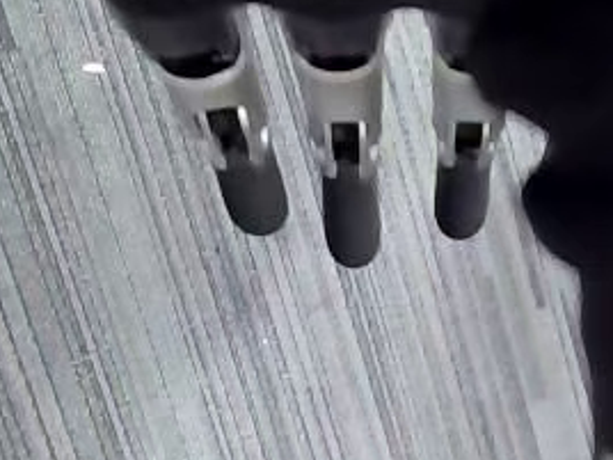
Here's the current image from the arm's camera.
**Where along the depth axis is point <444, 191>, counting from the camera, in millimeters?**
Close to 165 millimeters.

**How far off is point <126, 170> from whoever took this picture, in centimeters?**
About 61.8 centimeters.

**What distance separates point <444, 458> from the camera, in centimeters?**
65.9 centimeters from the camera.

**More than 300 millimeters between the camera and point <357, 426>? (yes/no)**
yes

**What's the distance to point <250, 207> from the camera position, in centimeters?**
Depth: 17.1 centimeters.

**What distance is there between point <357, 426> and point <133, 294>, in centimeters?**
Roughly 23.1 centimeters in a straight line.

